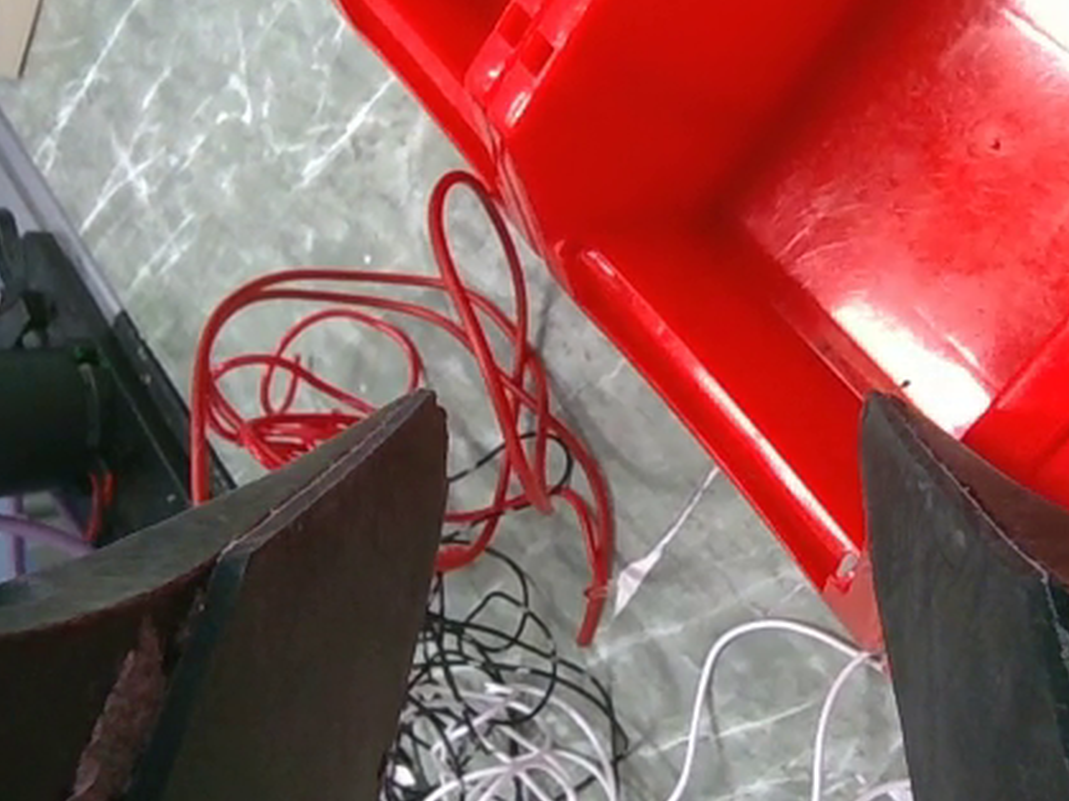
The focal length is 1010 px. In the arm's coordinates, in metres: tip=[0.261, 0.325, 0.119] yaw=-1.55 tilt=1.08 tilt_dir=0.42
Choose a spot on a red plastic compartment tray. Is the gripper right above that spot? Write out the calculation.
Red plastic compartment tray: at (983, 52)
Spot straight below the gripper: (924, 396)
Gap right in the image ≈ 0.017 m
Gap up in the image ≈ 0.076 m
Image right, in the arm's axes = (cos(yaw), sin(yaw)) = (cos(-1.55), sin(-1.55)) = (0.021, -1.000)
Image up, in the arm's axes = (-sin(yaw), cos(yaw)) = (1.000, 0.021)
Move = gap right × image right + gap up × image up = 0.017 × (0.021, -1.000) + 0.076 × (1.000, 0.021) = (0.076, -0.015) m
New position = tip + move = (0.261, 0.325) + (0.076, -0.015) = (0.337, 0.310) m
Distance to move = √(0.076² + (-0.015)²) = 0.077 m
Lined up (within 0.02 m)? 0.077 ≥ 0.02, so no
